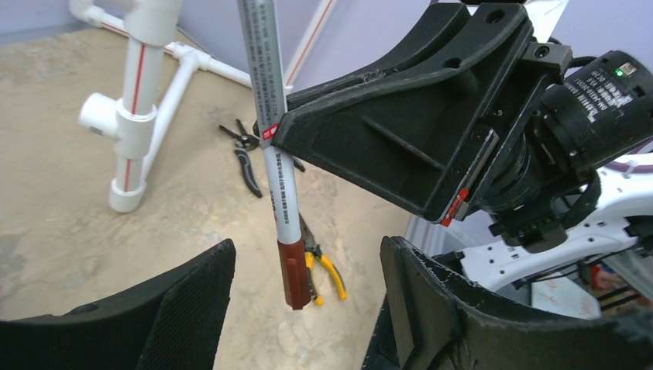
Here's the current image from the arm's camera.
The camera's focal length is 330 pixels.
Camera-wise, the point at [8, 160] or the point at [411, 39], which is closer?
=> point at [411, 39]
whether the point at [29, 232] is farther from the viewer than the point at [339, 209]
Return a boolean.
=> False
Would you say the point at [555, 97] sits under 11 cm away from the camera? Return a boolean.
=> False
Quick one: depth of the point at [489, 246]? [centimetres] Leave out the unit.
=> 45.1
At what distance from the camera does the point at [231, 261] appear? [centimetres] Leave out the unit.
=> 14.1
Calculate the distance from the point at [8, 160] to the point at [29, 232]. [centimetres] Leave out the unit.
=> 10.4
